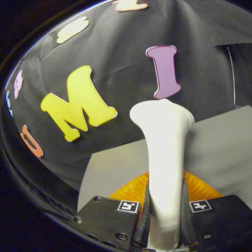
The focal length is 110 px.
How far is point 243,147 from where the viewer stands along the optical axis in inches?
4.54

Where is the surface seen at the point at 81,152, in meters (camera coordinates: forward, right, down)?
(0.634, -0.290, 0.173)

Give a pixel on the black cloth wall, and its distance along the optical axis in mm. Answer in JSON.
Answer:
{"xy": [115, 52], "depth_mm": 389}

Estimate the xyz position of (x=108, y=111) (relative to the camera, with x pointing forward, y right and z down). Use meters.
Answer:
(0.511, -0.084, -0.072)

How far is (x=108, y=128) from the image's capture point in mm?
557

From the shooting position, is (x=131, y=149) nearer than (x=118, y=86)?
Yes

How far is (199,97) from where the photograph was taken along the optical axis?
1.578 ft

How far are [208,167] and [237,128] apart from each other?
0.14 meters

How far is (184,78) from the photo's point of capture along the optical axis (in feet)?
1.48

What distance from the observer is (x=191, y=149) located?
188mm

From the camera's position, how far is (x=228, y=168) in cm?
10.8

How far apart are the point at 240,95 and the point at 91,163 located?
2.357 ft

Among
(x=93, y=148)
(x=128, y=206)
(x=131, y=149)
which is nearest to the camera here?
(x=128, y=206)

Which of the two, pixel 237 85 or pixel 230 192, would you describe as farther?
pixel 237 85

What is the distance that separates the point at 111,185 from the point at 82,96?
16.12 inches

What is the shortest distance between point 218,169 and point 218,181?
28 millimetres

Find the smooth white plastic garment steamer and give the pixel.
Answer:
(164,157)

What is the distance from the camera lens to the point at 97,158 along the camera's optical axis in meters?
0.33

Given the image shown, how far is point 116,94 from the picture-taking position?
0.49 metres
